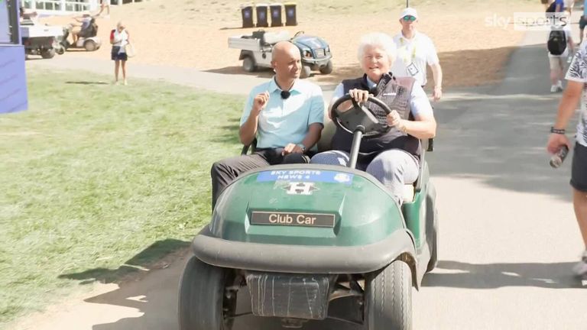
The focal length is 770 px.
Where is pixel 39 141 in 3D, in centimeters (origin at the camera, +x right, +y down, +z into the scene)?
(-331, -30, 1009)

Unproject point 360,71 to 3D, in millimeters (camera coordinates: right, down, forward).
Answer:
(1649, -2308, 19062)

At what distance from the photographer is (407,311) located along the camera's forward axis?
327 centimetres

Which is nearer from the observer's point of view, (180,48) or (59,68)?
(59,68)

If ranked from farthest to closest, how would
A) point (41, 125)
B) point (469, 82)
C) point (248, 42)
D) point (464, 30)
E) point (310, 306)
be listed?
point (464, 30), point (248, 42), point (469, 82), point (41, 125), point (310, 306)

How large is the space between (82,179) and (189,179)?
3.49ft

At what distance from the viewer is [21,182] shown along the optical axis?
7551mm

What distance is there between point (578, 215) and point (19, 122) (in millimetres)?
9446

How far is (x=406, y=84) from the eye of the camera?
442 cm

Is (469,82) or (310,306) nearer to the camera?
(310,306)

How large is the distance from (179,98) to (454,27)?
47.8 feet

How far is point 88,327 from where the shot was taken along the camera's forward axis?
13.0 ft

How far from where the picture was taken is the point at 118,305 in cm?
427

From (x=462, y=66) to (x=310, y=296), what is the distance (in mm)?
15779

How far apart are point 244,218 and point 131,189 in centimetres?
399

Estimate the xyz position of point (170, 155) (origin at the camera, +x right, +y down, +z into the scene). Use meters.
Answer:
(-1.41, -0.11, 8.81)

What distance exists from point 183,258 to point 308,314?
81.2 inches

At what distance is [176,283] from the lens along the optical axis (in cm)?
461

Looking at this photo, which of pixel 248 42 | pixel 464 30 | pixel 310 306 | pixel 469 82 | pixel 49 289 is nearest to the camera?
pixel 310 306

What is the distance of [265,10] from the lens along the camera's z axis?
31.8m

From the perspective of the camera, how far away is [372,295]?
3285mm

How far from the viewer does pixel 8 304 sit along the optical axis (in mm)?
4262

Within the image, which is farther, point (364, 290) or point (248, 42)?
point (248, 42)
